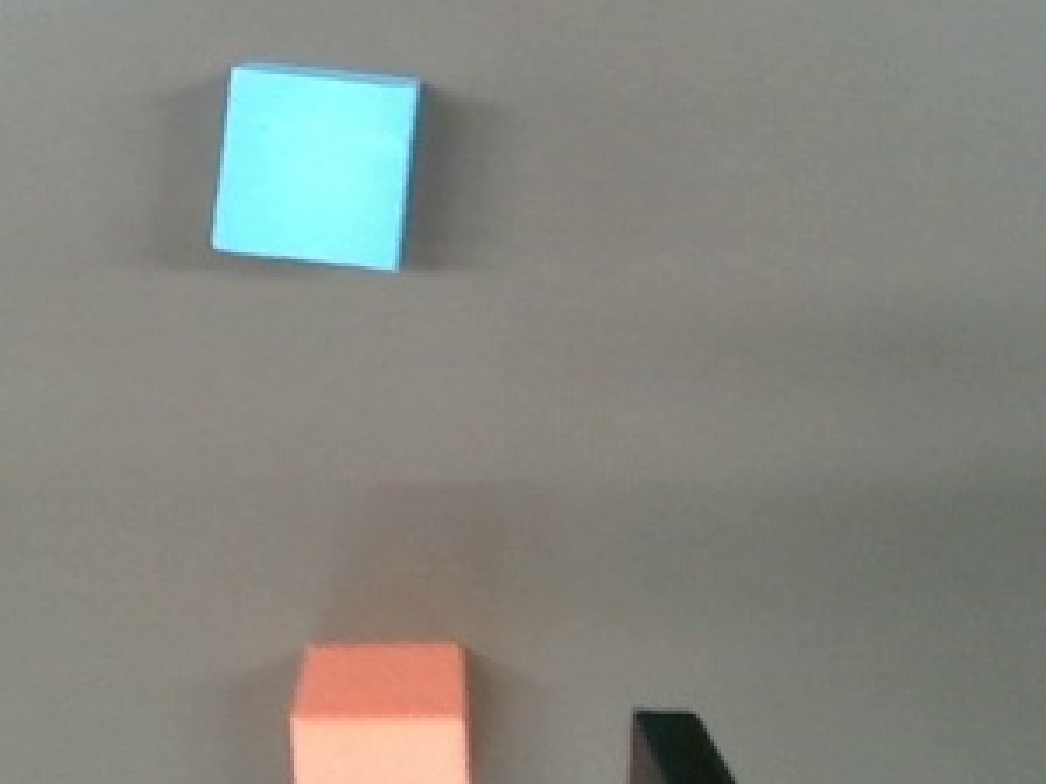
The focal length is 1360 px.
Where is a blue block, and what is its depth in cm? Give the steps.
Pixel: (313, 180)
Edge pixels: (305, 262), (327, 70)
Size in pixels = √((327 − 305)² + (262 − 70)²) = 193 px
Real size ≈ 6.2 cm
Depth = focal length × real size / size in pixels = 1360 × 6.2 / 193 = 43.7 cm
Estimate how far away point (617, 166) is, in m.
0.49
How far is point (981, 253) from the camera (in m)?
0.48
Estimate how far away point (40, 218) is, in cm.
50.7
